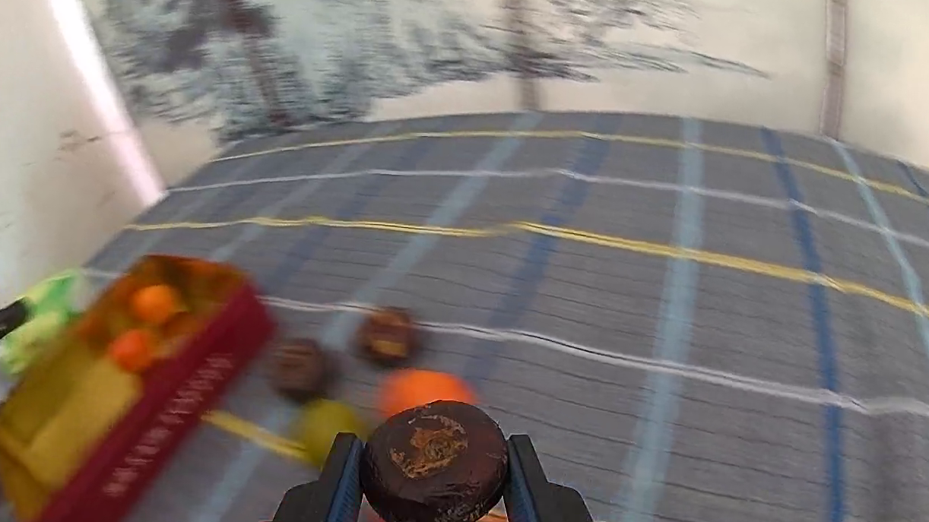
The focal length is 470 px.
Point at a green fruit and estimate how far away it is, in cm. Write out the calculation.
Location: (324, 418)
Edge pixels: (301, 444), (353, 409)
Apparent span = sqrt((353 - 301)^2 + (444 - 409)^2) = 63 px
Actual span ≈ 3.1 cm
Depth = focal length * actual span / apparent span = 470 * 3.1 / 63 = 23.1 cm
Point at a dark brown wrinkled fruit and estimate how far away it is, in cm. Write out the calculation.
Location: (434, 466)
Edge pixels: (369, 501), (502, 435)
Apparent span = sqrt((502 - 369)^2 + (501 - 435)^2) = 148 px
Actual span ≈ 3.7 cm
Depth = focal length * actual span / apparent span = 470 * 3.7 / 148 = 11.8 cm
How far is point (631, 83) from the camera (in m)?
0.588
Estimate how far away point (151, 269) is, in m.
0.388
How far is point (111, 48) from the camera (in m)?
0.793
